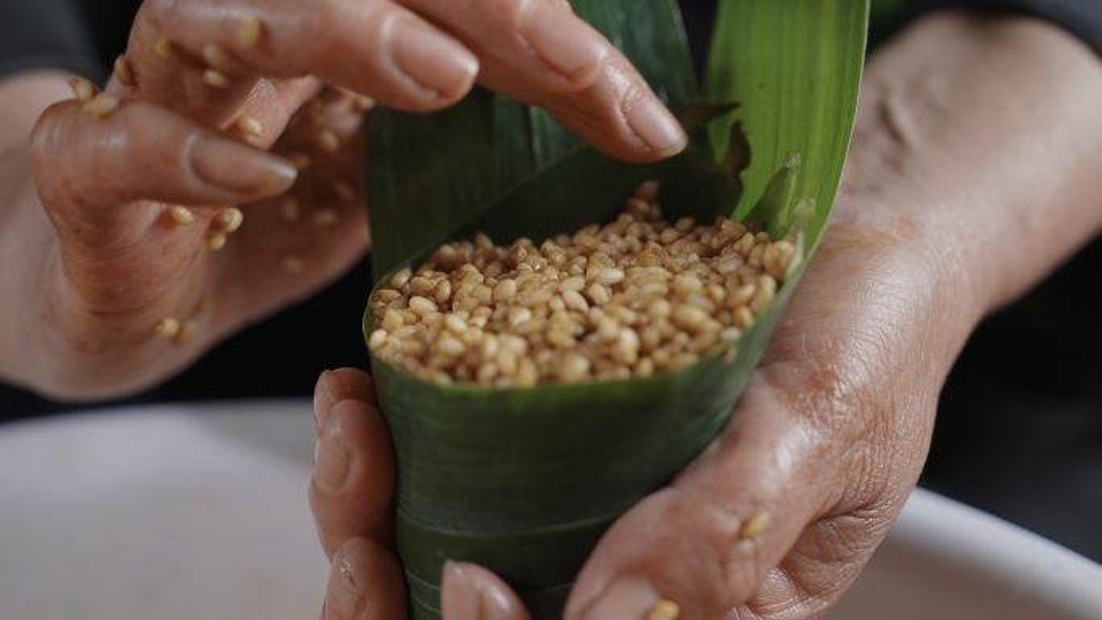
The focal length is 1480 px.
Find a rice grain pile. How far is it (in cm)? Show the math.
Pixel: (579, 301)
Opposite edges: (372, 334), (785, 269)
Apparent size = √((785 − 372)² + (334 − 269)²) = 418 px
True size ≈ 6.3 cm
Distance = focal length × true size ÷ apparent size = 1480 × 6.3 ÷ 418 = 22.3 cm
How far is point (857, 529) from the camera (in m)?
0.247
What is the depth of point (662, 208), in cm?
27.3
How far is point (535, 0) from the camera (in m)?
0.220
